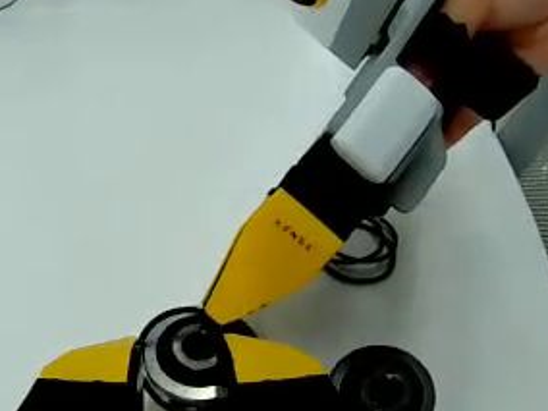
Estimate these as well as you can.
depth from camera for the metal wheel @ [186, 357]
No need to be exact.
13 centimetres
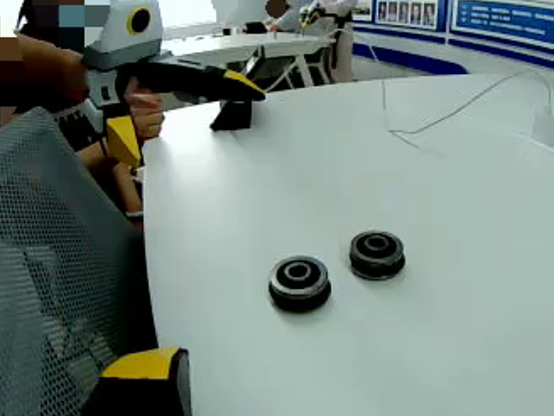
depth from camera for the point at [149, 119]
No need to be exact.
35 centimetres
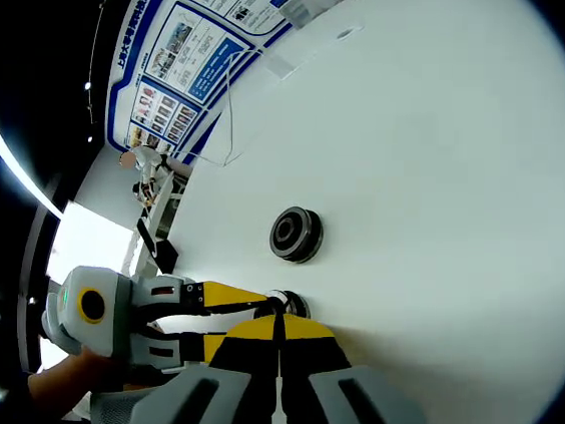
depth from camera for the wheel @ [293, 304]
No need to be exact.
13 centimetres
